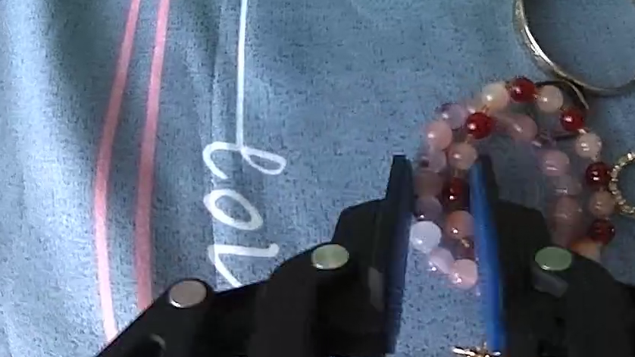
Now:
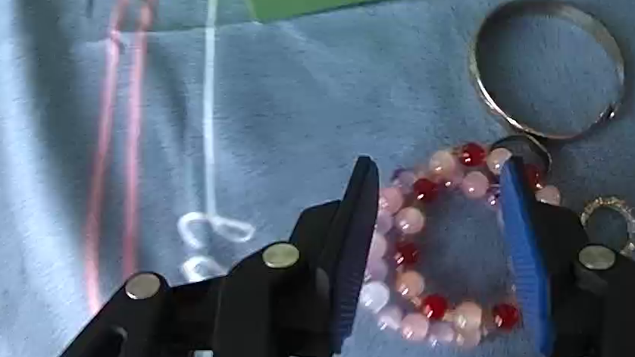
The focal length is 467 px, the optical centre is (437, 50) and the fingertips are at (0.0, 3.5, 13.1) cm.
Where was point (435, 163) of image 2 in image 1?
[486, 95]
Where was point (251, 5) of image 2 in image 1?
out of view
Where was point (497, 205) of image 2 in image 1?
[539, 152]
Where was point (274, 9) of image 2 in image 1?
out of view
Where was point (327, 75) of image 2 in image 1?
[371, 9]
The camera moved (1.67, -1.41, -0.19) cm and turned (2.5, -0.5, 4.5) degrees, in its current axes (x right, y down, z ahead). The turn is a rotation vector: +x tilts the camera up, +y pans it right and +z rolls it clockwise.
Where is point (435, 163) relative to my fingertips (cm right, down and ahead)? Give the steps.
Same point in image 1: (486, 95)
Lens distortion: small
Corrected for the turn = (486, 95) rotated by (-2.5, 0.5, -4.5) degrees = (495, 112)
Shift in x = 495 - 435 = 60 px
Pixels from centre = 495 - 437 = 58 px
Depth = (focal length * move right - pixels from centre * move ahead) / shift = (467 * 1.67 - 58 * (-0.19)) / 60 = (779.89 - (-11.02)) / 60 = 790.91 / 60 = 13.2 cm
Right of the camera = (x - centre x) * depth / focal length = (435 - 437) * 13.2 / 467 = -0.1 cm
Down from the camera = (y - centre y) * depth / focal length = (163 - 50) * 13.2 / 467 = 3.2 cm
From the fingertips = (right, down, depth) - fingertips = (-0.1, 3.2, 13.2) - (0.0, 3.5, 13.1) = (-0.1, -0.3, 0.1) cm
Would the fingertips close on that exact spot? yes
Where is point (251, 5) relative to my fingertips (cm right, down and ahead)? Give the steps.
Same point in image 1: out of view, so can't triangulate
Depth: about 16.0 cm
Right of the camera: about -6.8 cm
Down from the camera: about -1.6 cm
From the fingertips = (right, down, depth) - fingertips = (-6.8, -1.6, 16.0) - (0.0, 3.5, 13.1) = (-6.8, -5.1, 2.9) cm
Would the fingertips close on that exact spot? no
